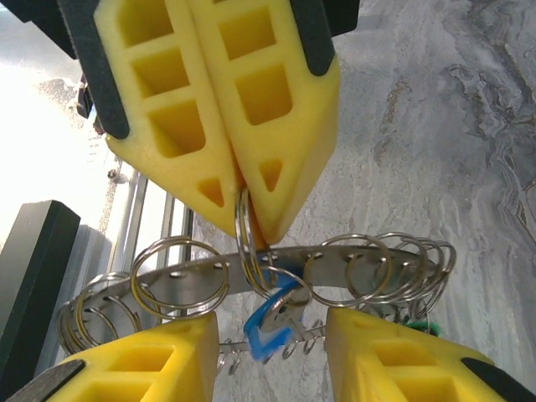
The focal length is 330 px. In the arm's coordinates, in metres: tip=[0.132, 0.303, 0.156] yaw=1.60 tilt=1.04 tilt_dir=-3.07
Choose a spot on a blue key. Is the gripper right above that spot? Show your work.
Blue key: at (266, 328)
Spot straight below the gripper: (272, 325)
Gap right in the image ≈ -0.001 m
Gap up in the image ≈ 0.000 m
Image right, in the arm's axes = (cos(yaw), sin(yaw)) = (cos(1.60), sin(1.60)) = (-0.029, 1.000)
Image up, in the arm's axes = (-sin(yaw), cos(yaw)) = (-1.000, -0.029)
Move = gap right × image right + gap up × image up = -0.001 × (-0.029, 1.000) + 0.000 × (-1.000, -0.029) = (0.000, -0.001) m
Goal = tip + move = (0.132, 0.303) + (0.000, -0.001) = (0.132, 0.302) m
Length of the move = √(0.000² + (-0.001)²) = 0.001 m
Lined up (within 0.02 m)? 0.001 < 0.02, so yes
